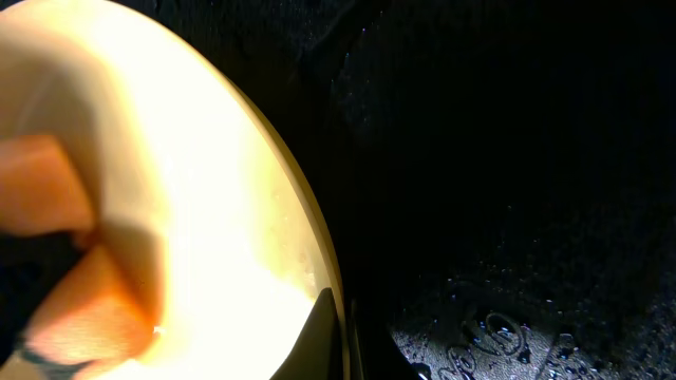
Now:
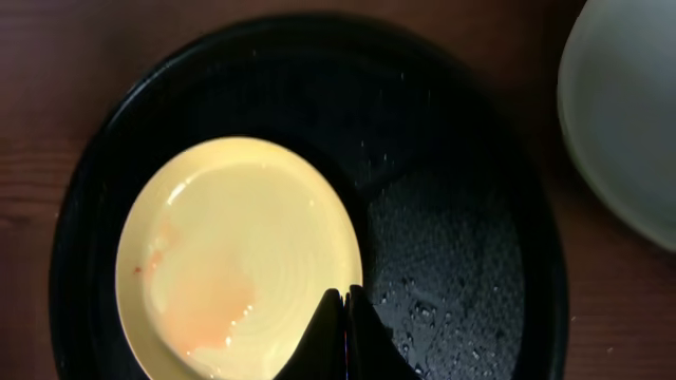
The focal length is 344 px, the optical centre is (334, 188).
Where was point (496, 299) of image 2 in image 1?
out of view
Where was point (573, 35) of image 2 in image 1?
out of view
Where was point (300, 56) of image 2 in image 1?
out of view
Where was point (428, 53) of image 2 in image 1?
out of view
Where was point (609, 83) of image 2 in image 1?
out of view
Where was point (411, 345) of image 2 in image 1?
out of view
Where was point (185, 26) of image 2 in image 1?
out of view
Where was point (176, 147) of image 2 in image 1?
out of view
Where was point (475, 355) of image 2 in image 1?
out of view
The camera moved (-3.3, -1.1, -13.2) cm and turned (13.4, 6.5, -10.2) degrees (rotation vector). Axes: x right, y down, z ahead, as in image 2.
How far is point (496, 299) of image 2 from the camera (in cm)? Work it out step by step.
Match in image 1: out of view, so can't triangulate
Depth ≈ 20.0 cm
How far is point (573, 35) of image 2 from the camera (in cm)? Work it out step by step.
Match in image 1: out of view, so can't triangulate
Depth ≈ 18.8 cm
